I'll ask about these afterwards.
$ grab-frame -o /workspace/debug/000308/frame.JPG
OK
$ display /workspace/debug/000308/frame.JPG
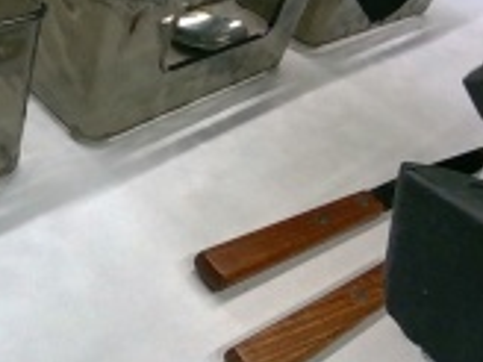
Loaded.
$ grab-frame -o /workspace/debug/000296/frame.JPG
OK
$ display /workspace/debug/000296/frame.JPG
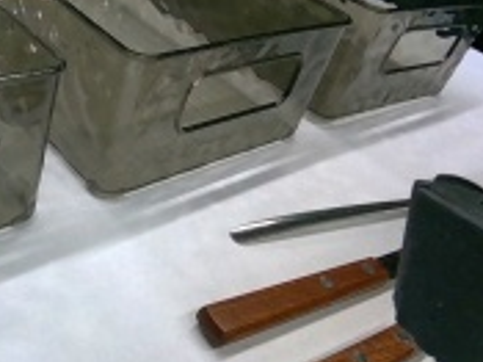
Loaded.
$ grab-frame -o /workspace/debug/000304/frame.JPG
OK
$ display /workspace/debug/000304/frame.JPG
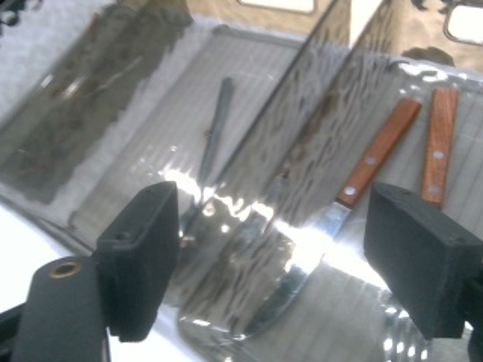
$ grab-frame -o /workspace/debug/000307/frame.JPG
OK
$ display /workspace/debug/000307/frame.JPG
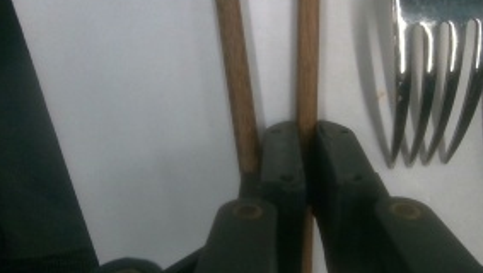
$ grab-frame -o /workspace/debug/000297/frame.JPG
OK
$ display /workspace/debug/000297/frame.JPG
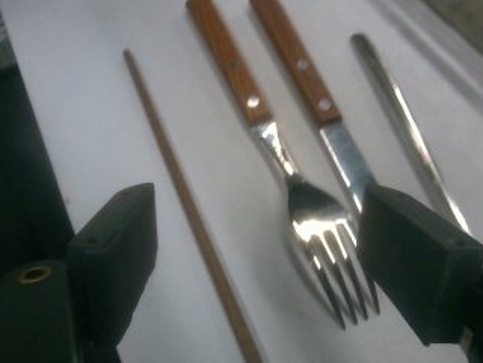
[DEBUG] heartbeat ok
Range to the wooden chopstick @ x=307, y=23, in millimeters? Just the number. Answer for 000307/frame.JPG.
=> 98
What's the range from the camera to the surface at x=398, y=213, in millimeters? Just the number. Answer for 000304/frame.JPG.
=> 83
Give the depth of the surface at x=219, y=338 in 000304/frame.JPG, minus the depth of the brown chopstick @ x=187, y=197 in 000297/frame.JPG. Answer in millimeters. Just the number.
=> 42
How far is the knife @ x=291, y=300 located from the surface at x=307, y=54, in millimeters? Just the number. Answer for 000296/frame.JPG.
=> 132
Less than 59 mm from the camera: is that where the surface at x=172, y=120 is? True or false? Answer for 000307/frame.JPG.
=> False
